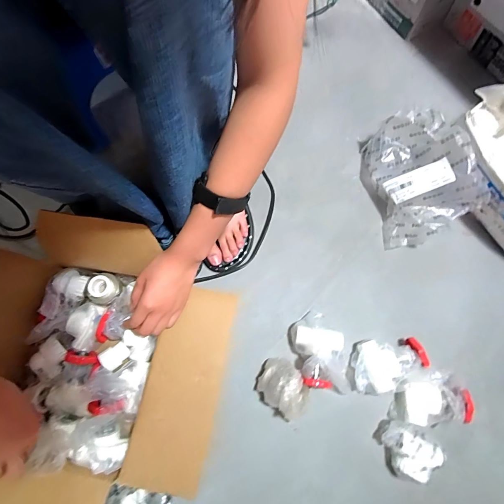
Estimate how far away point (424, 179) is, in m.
0.440
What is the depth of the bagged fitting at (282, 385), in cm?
45.8
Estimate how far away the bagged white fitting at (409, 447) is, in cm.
43.4
